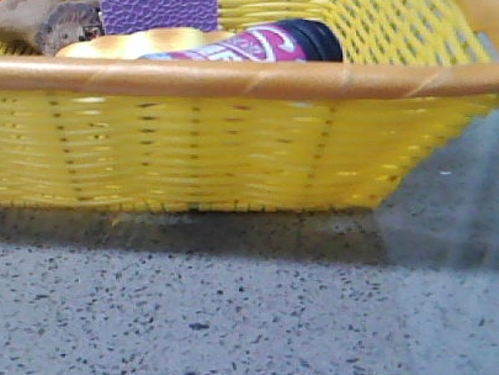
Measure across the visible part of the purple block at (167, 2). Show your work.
Actual span ~ 5.9 cm
Opposite edges: (101, 5), (218, 1)
Span in pixels = sqrt((218 - 101)**2 + (5 - 1)**2) = 117 px
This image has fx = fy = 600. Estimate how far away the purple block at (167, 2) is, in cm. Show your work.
Depth = focal length * actual span / span in pixels = 600 * 5.9 / 117 = 30.3 cm
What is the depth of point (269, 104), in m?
0.169
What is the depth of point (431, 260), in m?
0.218
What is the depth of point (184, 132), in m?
0.184
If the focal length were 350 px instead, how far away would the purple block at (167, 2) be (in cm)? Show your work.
Depth = focal length * actual span / span in pixels = 350 * 5.9 / 117 = 17.6 cm
